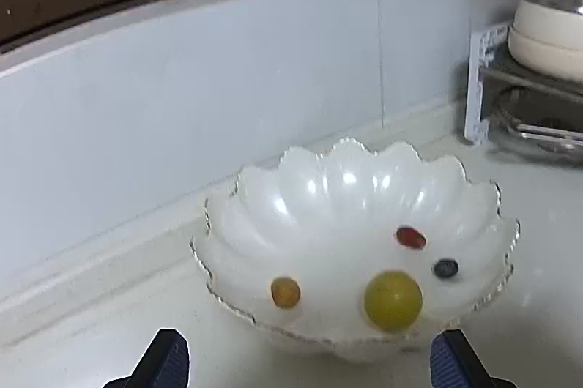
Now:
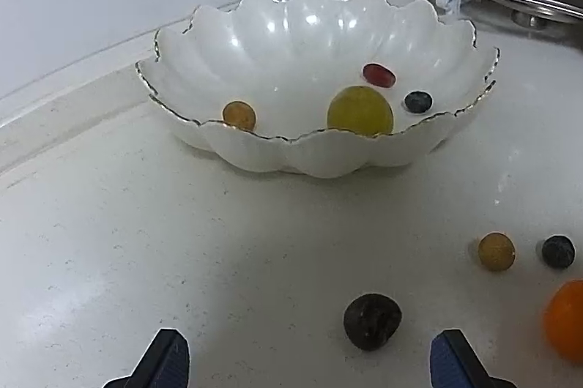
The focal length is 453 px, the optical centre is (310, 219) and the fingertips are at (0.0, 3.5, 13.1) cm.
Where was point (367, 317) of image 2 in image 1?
out of view
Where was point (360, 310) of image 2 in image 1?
out of view
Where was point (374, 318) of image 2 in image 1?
out of view
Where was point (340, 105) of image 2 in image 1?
[376, 293]
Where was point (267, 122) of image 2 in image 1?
[310, 298]
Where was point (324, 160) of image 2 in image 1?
[363, 352]
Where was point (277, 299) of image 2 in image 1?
out of view
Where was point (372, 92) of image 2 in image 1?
[404, 275]
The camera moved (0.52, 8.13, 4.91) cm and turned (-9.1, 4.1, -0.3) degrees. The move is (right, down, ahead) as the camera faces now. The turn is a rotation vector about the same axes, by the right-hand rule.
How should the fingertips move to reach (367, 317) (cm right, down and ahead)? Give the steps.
Match in image 1: out of view, so can't triangulate
Depth ≈ 21.9 cm
Right of the camera ≈ 2.9 cm
Down from the camera ≈ 4.9 cm
From the fingertips = (right, down, depth) - fingertips = (2.9, 4.9, 21.9) - (0.0, 3.5, 13.1) = (2.9, 1.4, 8.8) cm
If I closed now, would that point be between the fingertips? no
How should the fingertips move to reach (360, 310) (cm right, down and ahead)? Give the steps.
Match in image 1: out of view, so can't triangulate
Depth ≈ 22.2 cm
Right of the camera = (x - centre x) * depth / focal length = (360 - 310) * 22.2 / 453 = 2.5 cm
Down from the camera = (y - centre y) * depth / focal length = (310 - 219) * 22.2 / 453 = 4.5 cm
From the fingertips = (right, down, depth) - fingertips = (2.5, 4.5, 22.2) - (0.0, 3.5, 13.1) = (2.5, 1.0, 9.1) cm
If I closed now, would that point be between the fingertips? no
